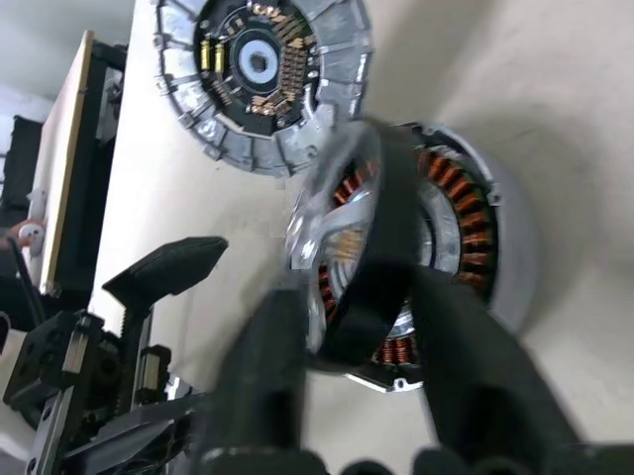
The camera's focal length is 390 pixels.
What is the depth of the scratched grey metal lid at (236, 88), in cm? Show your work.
Actual size: about 7.8 cm
Endpoints: (158, 88), (365, 88)
Size in the image = 365 - 158 = 207 px
Distance from the camera = focal length * actual size / size in the image = 390 * 7.8 / 207 = 14.7 cm
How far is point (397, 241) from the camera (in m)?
0.086
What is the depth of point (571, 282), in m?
0.113
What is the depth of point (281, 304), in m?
0.081
